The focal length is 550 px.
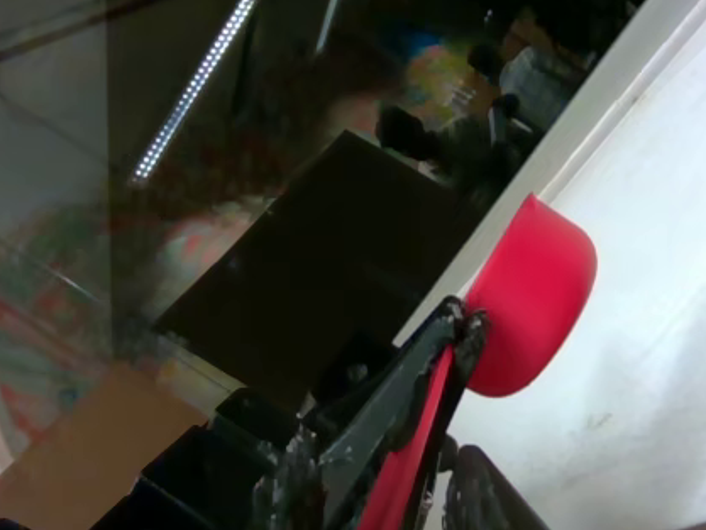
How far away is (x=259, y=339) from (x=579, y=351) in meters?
0.70

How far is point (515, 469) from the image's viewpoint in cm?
66.4

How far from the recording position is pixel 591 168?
0.39 metres

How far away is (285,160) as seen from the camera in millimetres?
2112

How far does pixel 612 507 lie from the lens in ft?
2.04

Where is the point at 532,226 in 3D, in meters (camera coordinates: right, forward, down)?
(0.046, 0.137, -0.010)

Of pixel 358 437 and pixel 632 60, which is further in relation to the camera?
pixel 632 60

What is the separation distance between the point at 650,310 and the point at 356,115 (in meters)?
1.56

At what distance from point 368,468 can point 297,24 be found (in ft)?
6.14

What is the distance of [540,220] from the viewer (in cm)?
13.8

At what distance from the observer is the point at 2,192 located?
1.30m

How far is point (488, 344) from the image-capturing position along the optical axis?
0.14 m

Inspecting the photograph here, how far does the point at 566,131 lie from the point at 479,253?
0.457 ft

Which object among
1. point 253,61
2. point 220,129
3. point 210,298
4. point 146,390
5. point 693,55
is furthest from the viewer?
point 220,129

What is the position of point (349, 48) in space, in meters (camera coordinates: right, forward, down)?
(-0.007, 1.767, -0.695)

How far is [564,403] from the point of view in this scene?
0.56 metres

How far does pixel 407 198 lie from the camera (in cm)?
145.6

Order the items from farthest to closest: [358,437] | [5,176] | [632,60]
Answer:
[5,176]
[632,60]
[358,437]

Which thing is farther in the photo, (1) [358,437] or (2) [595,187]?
(2) [595,187]

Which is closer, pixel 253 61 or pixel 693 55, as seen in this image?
pixel 693 55

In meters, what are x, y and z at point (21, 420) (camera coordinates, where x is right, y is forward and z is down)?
(-1.000, 1.727, 0.472)

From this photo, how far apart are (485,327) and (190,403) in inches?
37.91

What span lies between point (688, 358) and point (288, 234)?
949 mm
